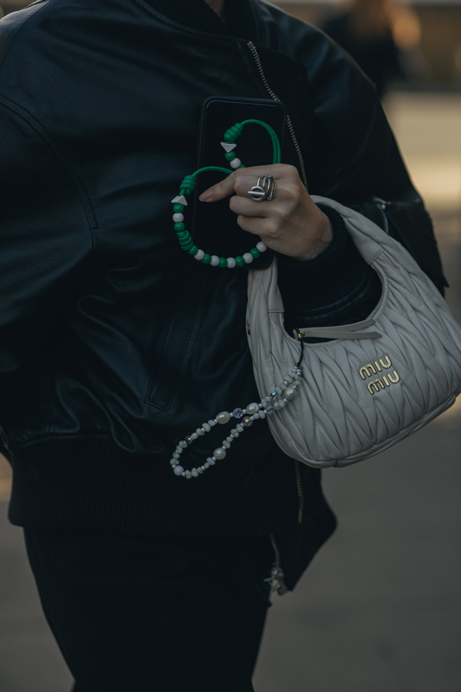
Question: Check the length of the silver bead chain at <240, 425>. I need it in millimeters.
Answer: 150 mm

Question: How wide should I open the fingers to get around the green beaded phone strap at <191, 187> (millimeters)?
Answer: 95 mm

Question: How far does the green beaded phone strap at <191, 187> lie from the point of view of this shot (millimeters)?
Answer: 1077 mm

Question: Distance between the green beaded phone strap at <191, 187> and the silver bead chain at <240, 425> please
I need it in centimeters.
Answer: 22.5 cm

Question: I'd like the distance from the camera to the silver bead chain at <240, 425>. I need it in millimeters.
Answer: 1120 mm

